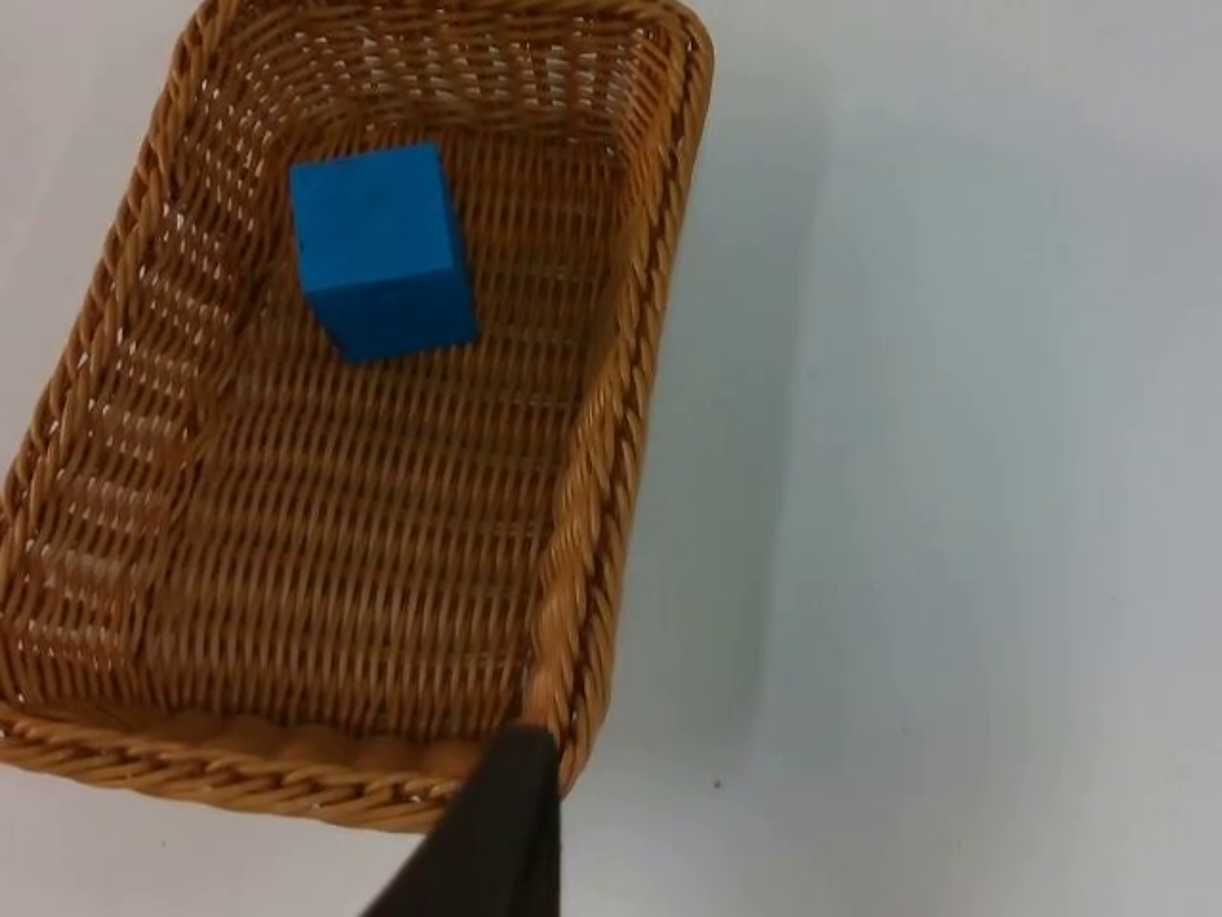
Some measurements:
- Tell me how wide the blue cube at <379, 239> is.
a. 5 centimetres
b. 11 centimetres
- a
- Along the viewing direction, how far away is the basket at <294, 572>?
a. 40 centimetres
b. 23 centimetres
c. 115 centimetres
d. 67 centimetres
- a
